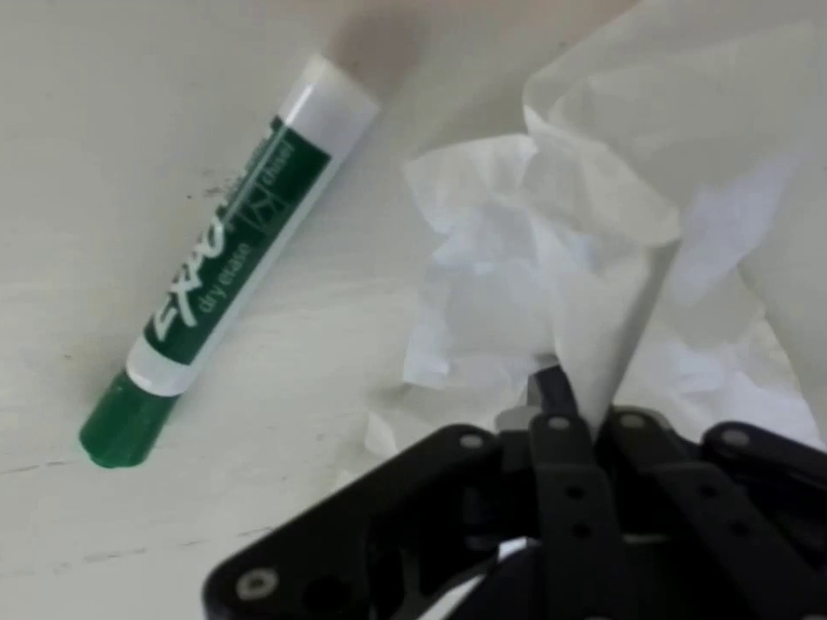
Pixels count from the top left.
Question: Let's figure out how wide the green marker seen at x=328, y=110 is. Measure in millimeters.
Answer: My estimate is 17 mm.

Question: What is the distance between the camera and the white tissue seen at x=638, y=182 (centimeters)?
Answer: I'd say 14 cm.

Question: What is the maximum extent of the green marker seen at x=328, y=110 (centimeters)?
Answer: Maybe 12 cm.

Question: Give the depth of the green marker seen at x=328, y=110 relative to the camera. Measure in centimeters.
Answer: 14 cm or so.

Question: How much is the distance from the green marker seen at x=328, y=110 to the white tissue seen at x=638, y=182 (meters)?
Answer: ~0.07 m

